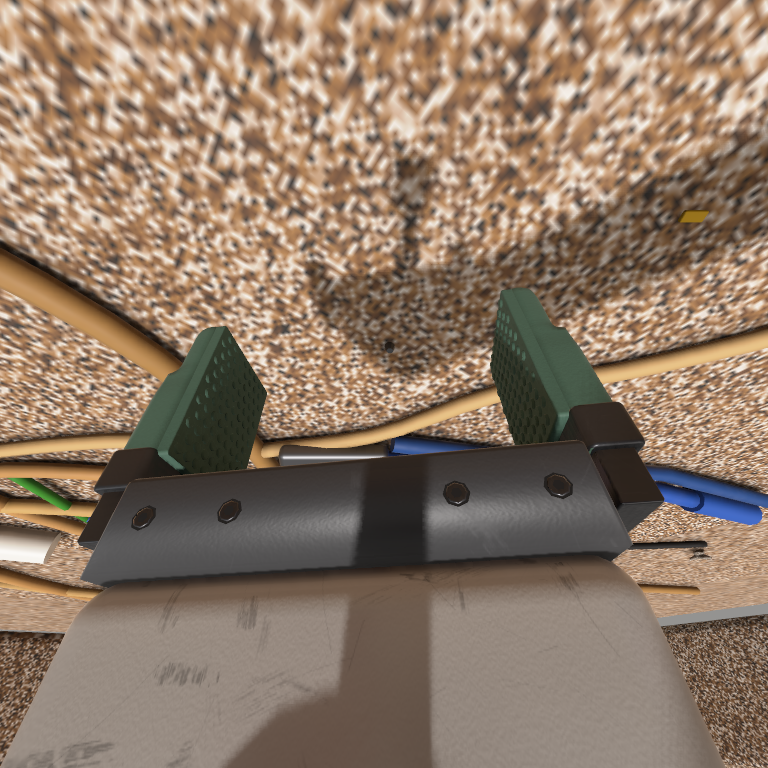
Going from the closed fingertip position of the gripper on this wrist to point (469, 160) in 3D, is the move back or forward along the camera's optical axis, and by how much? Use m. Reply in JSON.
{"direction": "forward", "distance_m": 0.071}

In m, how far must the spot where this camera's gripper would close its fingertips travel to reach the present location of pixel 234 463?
0.062

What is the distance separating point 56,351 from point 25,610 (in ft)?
5.020

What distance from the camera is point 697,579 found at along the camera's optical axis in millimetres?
1060

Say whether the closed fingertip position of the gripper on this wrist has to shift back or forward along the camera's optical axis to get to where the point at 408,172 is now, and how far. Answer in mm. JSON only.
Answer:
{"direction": "forward", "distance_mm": 75}

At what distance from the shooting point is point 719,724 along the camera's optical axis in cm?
162.3

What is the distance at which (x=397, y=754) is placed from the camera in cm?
4.1

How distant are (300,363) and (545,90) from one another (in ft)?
0.843

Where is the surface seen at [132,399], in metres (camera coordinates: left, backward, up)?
(0.264, -0.356, -0.016)

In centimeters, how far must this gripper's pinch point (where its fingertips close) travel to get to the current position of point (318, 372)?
21.0

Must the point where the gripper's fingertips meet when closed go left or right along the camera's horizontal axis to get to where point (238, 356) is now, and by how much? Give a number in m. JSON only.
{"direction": "left", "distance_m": 0.048}

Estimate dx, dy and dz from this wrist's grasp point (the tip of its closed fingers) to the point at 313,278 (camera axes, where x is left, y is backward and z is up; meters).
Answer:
(0.047, -0.126, 0.066)

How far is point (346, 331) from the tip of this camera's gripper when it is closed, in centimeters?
17.0

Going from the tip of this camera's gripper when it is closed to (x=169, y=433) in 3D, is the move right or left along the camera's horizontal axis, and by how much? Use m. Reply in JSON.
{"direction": "left", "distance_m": 0.051}

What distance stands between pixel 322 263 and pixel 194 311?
117mm

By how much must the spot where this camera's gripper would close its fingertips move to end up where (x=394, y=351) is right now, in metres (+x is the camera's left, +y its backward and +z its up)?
(-0.016, -0.184, 0.016)

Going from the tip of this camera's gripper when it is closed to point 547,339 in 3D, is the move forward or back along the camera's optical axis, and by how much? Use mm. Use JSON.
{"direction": "back", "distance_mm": 38}

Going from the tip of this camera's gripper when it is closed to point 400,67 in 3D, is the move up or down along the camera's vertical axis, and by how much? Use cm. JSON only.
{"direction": "up", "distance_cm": 14.5}

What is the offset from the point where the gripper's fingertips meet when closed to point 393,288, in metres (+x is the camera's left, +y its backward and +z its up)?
(-0.014, -0.134, 0.061)

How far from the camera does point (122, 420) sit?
383 mm
